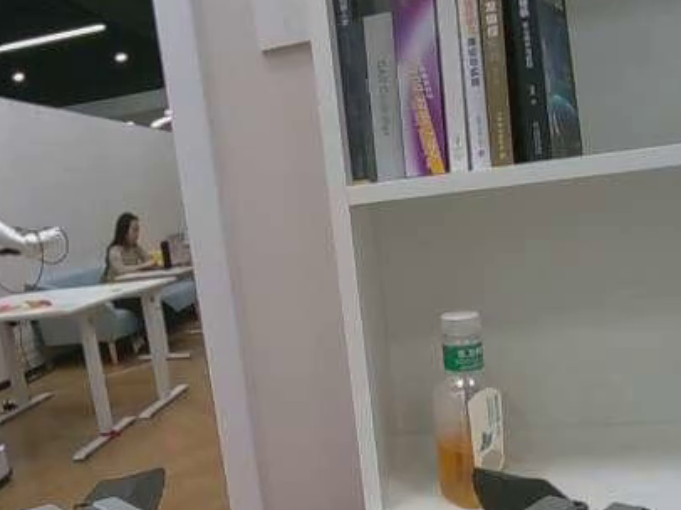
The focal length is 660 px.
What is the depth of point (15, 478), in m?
3.065
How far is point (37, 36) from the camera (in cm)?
654.1
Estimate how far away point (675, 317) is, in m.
0.815
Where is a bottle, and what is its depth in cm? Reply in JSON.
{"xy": [460, 327], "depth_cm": 66.3}
